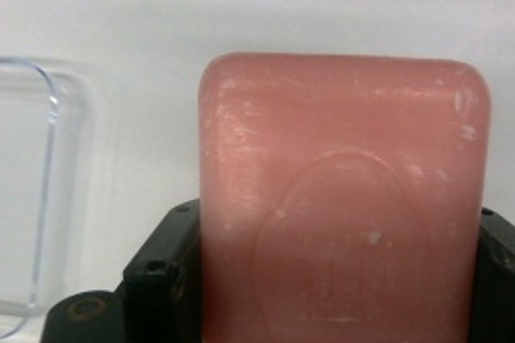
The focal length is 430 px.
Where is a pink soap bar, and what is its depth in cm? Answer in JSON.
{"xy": [345, 138], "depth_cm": 6.5}
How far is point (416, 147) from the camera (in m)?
0.065
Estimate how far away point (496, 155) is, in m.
0.198
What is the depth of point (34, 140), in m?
0.224
